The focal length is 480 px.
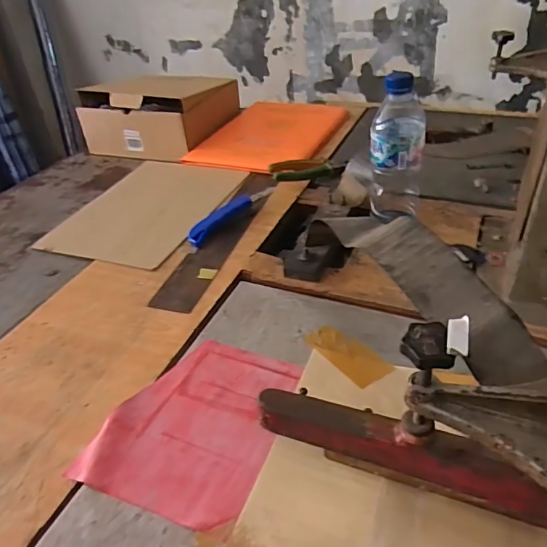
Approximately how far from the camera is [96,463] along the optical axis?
0.438m

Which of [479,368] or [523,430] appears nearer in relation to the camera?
[523,430]

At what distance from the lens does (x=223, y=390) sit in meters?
0.500

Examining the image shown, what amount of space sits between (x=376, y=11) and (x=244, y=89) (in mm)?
559

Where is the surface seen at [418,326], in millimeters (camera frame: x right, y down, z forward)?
(95, 35, 316)

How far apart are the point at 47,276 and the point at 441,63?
53.42 inches

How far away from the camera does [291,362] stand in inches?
20.75

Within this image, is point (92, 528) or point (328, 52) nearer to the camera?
point (92, 528)

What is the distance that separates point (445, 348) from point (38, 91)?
2306mm

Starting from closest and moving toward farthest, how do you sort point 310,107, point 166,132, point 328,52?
point 166,132 < point 310,107 < point 328,52

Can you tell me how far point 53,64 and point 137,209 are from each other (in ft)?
5.379

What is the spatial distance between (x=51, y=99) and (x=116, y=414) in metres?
2.133

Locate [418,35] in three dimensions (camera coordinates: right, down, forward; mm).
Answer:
(448, -734, 1489)

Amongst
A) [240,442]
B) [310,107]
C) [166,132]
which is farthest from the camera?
[310,107]

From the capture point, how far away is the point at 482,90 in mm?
1518

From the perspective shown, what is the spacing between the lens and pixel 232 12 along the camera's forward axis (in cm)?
172.5

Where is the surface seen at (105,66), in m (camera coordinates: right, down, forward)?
(-0.717, -0.884, 2.061)

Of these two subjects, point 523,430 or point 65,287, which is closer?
point 523,430

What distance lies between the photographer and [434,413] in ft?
1.073

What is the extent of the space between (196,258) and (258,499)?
1.218 feet

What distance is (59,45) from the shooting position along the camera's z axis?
6.677 ft

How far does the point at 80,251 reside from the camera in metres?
0.744

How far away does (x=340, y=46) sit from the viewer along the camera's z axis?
5.271ft
